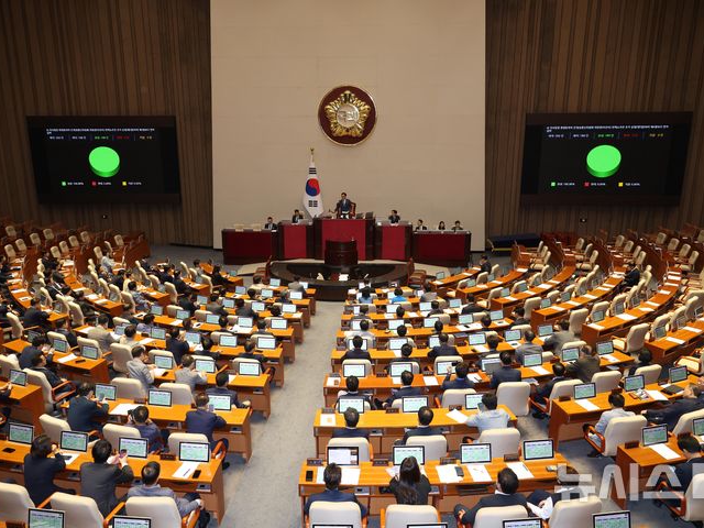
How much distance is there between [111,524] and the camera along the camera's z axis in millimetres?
5698

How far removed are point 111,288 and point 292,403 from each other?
661 centimetres

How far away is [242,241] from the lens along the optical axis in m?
20.8

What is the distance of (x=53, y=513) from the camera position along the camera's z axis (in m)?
5.43

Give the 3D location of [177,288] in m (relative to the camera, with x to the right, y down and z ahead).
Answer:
(-4.53, 0.64, 14.89)

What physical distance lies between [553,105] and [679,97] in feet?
14.8

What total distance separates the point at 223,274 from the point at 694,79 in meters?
18.4

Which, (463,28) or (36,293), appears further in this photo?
(463,28)

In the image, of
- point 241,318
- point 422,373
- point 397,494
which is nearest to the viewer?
point 397,494

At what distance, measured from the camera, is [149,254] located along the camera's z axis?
2252cm

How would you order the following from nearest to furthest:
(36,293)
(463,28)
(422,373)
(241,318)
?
1. (422,373)
2. (241,318)
3. (36,293)
4. (463,28)

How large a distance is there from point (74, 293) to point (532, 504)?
1211 centimetres

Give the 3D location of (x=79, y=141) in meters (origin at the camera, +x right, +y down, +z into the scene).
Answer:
(-10.85, -4.89, 22.82)

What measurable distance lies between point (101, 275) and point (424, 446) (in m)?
12.7

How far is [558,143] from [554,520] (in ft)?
60.6

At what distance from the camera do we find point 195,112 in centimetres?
2279

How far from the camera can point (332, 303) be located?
16451mm

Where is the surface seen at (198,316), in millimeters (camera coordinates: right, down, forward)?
(-3392, 1155, 12659)

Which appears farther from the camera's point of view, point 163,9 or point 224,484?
point 163,9

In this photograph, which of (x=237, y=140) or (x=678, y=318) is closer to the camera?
(x=678, y=318)

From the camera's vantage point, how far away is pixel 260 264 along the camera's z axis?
2060cm

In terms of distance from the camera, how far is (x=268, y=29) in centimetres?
2116

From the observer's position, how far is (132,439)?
6.86m
